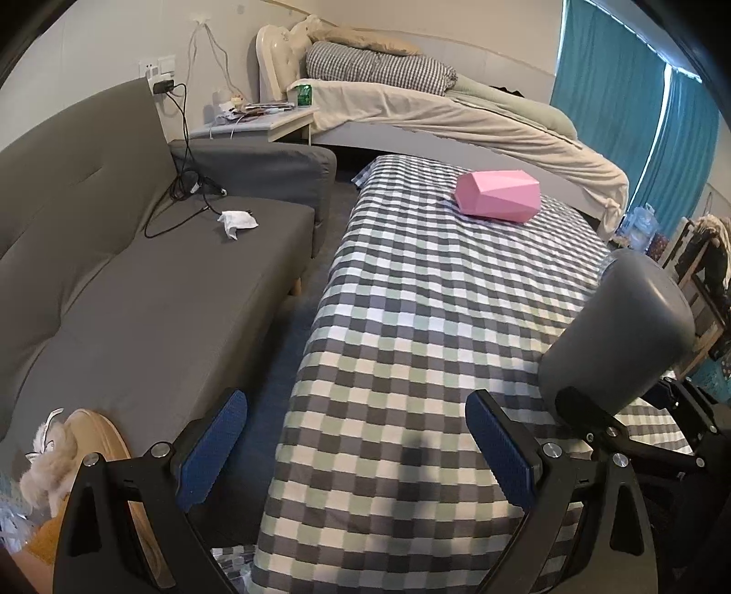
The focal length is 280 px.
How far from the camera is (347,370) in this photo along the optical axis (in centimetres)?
15.3

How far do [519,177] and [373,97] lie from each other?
1182mm

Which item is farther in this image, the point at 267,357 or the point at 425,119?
the point at 425,119

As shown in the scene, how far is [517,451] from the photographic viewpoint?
2.65 inches

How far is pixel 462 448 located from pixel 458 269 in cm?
14.4

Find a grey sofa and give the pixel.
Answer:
(137, 274)

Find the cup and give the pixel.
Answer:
(622, 329)

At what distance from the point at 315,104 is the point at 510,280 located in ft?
4.520

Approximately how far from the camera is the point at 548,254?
0.259 m

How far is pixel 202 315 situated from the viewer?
1.400 ft

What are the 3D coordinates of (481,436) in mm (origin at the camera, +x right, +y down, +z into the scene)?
(48, 47, 93)

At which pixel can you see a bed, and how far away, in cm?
(457, 105), 98.6 cm

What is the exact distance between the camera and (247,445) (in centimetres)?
50.7

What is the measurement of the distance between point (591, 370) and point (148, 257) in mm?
741

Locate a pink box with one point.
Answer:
(498, 194)

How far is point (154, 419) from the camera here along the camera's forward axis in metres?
0.307

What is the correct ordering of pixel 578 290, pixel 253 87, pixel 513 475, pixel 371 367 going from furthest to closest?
1. pixel 253 87
2. pixel 578 290
3. pixel 371 367
4. pixel 513 475

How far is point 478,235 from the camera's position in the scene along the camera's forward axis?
10.25 inches

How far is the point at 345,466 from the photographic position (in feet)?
0.385

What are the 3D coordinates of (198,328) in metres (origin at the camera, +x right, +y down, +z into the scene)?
(-0.255, 0.025, 0.410)

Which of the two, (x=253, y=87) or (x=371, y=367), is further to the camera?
(x=253, y=87)
